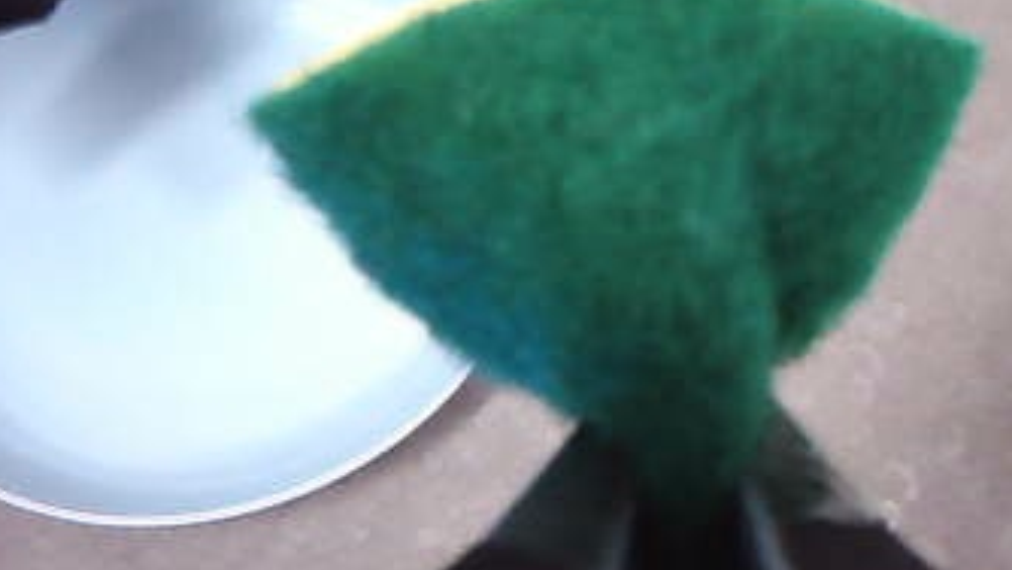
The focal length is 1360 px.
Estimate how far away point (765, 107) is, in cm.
10.5
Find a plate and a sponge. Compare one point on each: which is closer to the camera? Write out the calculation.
Plate: pixel (92, 298), depth ~ 40.5 cm
Sponge: pixel (622, 162), depth ~ 10.1 cm
Compare the depths: 10.1 < 40.5
Closer: sponge
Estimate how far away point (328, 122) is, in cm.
10.4
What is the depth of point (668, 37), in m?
0.103
